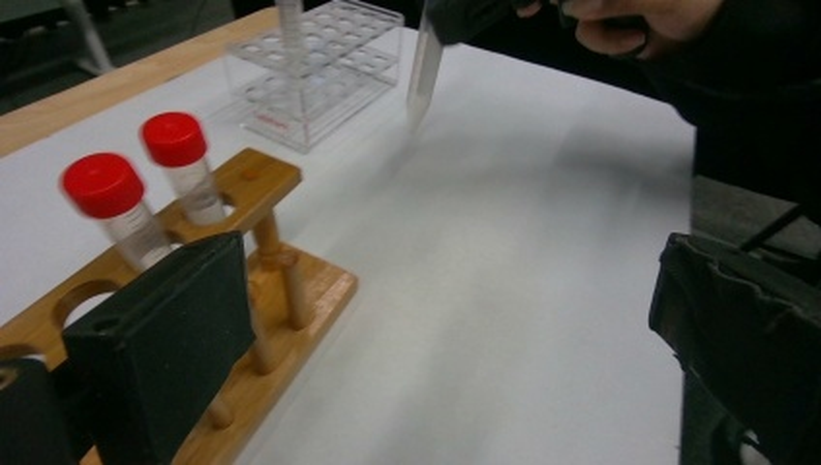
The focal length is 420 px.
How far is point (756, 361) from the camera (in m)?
0.064
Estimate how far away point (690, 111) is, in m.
0.317
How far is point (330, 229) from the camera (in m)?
0.305
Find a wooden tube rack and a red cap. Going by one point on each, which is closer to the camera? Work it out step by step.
Wooden tube rack: at (301, 289), depth: about 20.7 cm
Red cap: at (103, 186), depth: about 12.9 cm
Depths: 12.9 < 20.7
Answer: red cap
